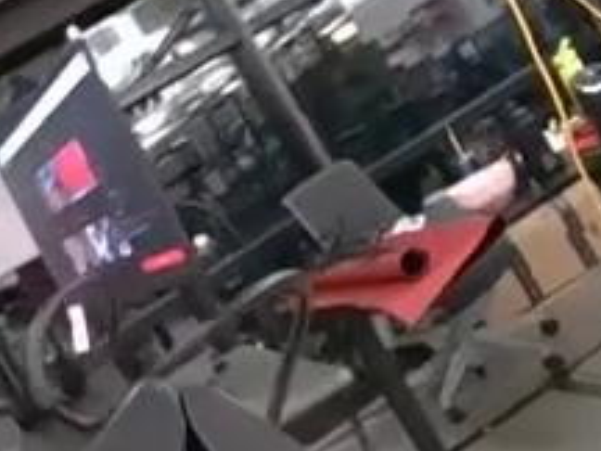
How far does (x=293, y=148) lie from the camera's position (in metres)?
3.814

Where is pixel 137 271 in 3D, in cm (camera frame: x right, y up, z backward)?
(-22.3, -6.2, -121.2)

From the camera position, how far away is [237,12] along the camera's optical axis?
149.02 inches

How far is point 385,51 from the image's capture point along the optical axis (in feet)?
13.085

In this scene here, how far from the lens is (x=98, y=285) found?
4.384 feet

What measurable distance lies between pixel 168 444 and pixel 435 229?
2.493 m

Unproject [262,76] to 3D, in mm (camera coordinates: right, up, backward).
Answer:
(-172, 610, -3795)

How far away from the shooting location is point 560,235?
12.758 ft

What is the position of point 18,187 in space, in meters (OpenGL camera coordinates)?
(-0.472, 0.064, -1.459)

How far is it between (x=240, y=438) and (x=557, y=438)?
3.039 m

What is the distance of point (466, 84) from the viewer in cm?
409.5

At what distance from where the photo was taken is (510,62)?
4187mm

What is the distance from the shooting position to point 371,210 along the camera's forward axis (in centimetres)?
348.4

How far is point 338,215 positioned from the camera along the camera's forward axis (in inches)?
137.79
